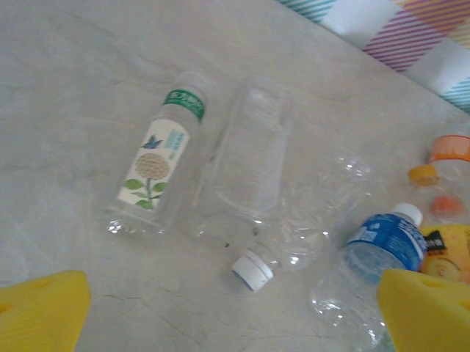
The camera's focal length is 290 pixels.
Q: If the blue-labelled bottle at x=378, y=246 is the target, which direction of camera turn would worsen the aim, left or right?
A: left
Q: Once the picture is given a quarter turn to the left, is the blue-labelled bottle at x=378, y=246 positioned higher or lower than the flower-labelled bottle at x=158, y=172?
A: higher
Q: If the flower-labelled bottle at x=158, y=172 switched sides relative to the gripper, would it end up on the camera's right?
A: yes
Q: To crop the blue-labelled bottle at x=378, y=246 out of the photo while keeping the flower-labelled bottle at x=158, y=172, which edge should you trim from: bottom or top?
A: bottom
